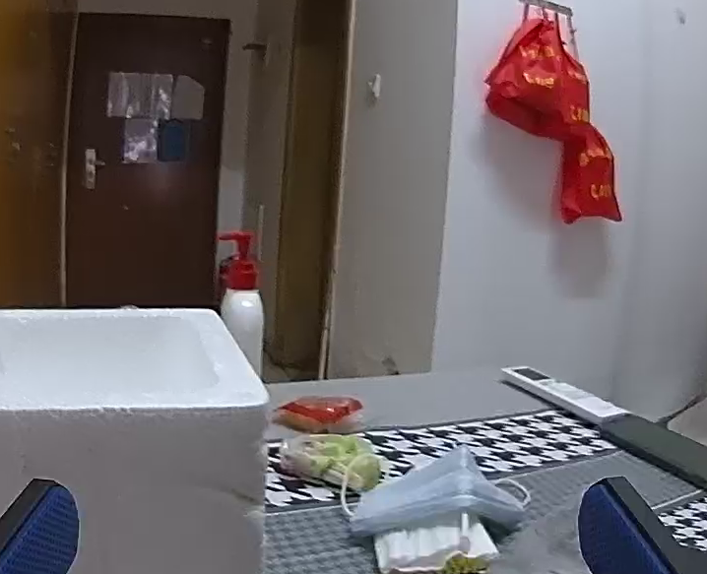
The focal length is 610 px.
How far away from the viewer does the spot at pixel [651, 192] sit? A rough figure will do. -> 1.9 m
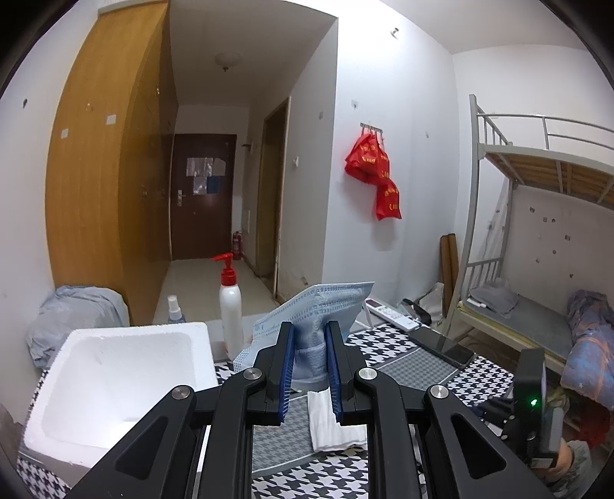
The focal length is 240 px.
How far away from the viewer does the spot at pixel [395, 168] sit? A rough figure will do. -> 1.6 m
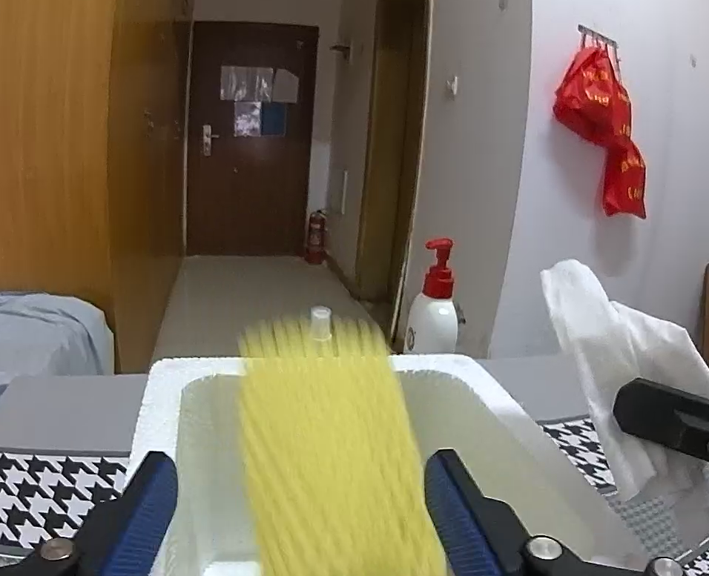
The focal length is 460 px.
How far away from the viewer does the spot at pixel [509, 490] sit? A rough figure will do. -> 0.2 m
